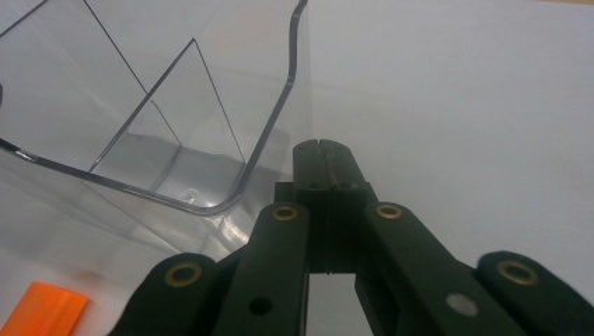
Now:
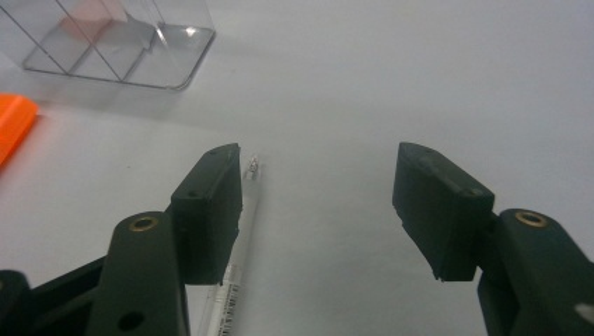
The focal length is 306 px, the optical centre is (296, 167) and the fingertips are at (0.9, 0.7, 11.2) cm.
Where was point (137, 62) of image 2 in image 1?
[203, 246]
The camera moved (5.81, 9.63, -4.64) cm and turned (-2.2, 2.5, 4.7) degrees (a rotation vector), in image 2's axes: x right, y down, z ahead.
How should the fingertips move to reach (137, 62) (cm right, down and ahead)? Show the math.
Same point in image 1: (203, 246)
Lens distortion: small
Without the rotation = (203, 246) rotated by (2.2, -2.5, -4.7) degrees = (196, 242)
Disparity in y = 242 - 62 = 180 px
Pixels from centre = 242 - 167 = 75 px
Depth = (focal length · move down - pixels from centre · move ahead) / disparity = (306 · 9.63 - 75 · (-4.64)) / 180 = (2946.78 - (-348)) / 180 = 3294.78 / 180 = 18.3 cm
Right of the camera ≈ -9.6 cm
Down from the camera ≈ -6.4 cm
Offset = (right, down, depth) - fingertips = (-9.6, -6.4, 18.3) - (0.9, 0.7, 11.2) = (-10.5, -7.1, 7.1) cm
If I closed now, would that point be between the fingertips? no
